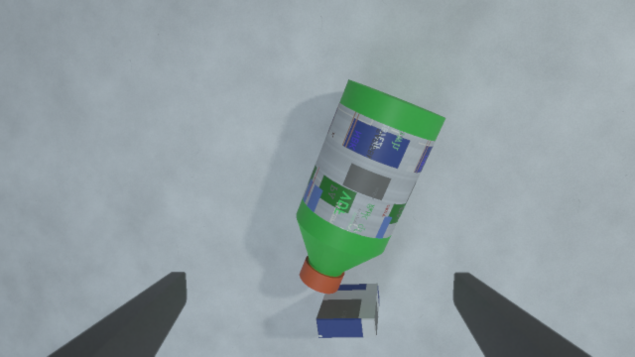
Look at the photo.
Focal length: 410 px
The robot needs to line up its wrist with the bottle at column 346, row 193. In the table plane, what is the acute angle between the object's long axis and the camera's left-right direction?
69 degrees.
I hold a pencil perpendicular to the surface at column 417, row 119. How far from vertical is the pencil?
28 degrees.
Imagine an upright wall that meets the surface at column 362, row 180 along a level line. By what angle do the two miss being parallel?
89 degrees.
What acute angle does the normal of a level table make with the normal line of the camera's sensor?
16 degrees.
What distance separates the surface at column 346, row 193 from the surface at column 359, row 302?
4 inches.
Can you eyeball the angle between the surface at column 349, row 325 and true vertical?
90 degrees.
